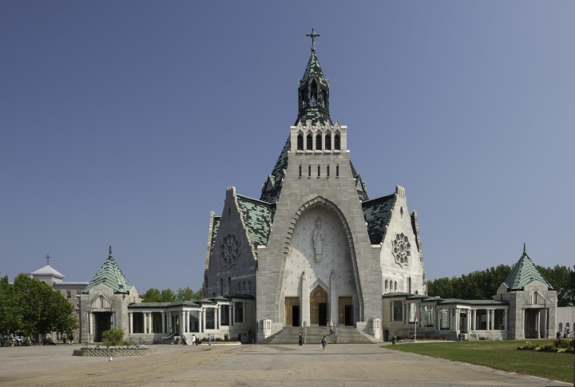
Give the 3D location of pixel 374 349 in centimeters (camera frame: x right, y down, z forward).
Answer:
(812, 1446, 5072)

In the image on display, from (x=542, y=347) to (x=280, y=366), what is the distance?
21.8 metres

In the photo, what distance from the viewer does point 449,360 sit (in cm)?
3412

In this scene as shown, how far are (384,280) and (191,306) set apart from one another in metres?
27.3

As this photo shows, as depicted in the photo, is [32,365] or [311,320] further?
[311,320]

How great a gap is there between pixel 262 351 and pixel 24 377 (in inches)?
966

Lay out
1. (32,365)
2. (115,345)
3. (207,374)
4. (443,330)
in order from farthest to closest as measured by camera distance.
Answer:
(443,330)
(115,345)
(32,365)
(207,374)

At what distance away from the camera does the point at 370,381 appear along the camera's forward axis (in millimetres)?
22984

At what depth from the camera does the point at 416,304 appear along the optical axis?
2825 inches

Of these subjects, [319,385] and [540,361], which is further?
[540,361]

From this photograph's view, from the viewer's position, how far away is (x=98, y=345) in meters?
47.6

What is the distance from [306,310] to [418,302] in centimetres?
1477

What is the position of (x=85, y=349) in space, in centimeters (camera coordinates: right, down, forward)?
(-1665, 1287, 4491)

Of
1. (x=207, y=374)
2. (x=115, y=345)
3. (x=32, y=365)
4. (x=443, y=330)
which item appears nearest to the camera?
(x=207, y=374)

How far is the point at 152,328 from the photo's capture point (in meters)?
75.6

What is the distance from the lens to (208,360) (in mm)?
37844

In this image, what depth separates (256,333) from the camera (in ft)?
232

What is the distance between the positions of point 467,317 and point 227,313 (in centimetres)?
3146

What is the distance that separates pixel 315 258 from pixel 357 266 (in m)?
6.02

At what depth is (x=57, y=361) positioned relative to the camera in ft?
128

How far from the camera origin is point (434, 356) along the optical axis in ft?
125

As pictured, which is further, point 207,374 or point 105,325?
point 105,325

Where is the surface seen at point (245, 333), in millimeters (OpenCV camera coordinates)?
(-5801, 19448, 75562)
